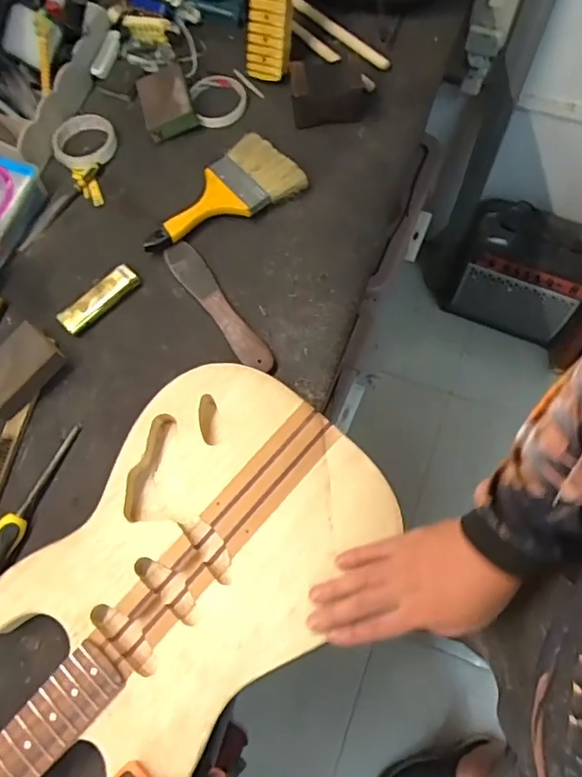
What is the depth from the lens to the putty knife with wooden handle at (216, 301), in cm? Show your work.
Opposite edges: (172, 245), (267, 372)
Physical size parallel to the image plane ≈ 19.9 cm
Size in the image = sqrt((267 - 172)^2 + (372 - 245)^2) = 159 px
Focal length ≈ 540 px
Depth = focal length * physical size / size in the image = 540 * 19.9 / 159 = 67.6 cm
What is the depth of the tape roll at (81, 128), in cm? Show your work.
Opposite edges: (52, 141), (117, 141)
Physical size parallel to the image plane ≈ 9.3 cm
Size in the image = 117 - 52 = 65 px
Depth = focal length * physical size / size in the image = 540 * 9.3 / 65 = 77.3 cm
